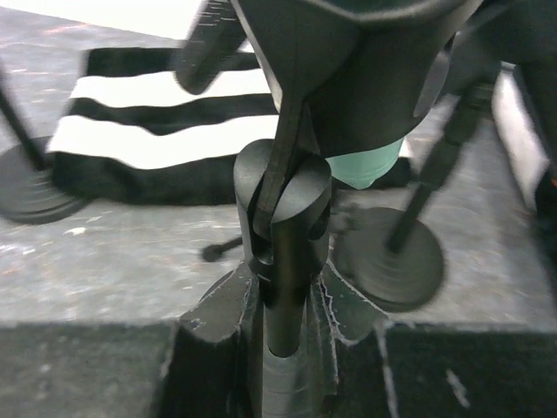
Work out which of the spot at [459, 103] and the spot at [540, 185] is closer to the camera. The spot at [459, 103], I think.
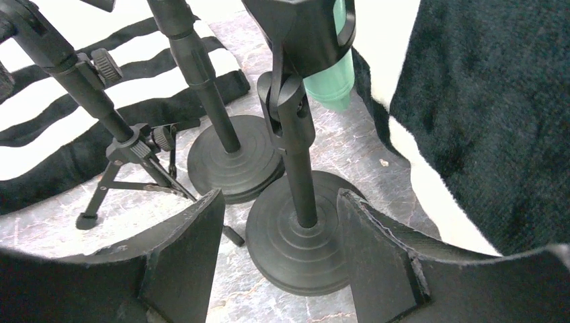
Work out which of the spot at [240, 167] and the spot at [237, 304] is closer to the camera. The spot at [237, 304], I think.
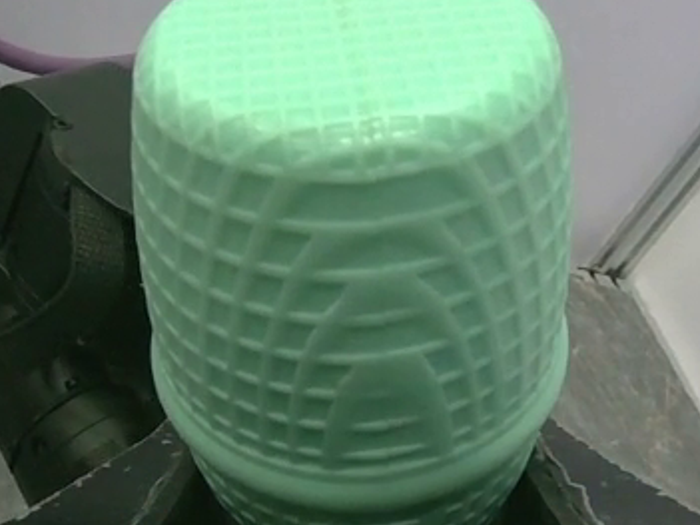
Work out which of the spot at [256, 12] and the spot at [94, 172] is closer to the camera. The spot at [256, 12], I think.
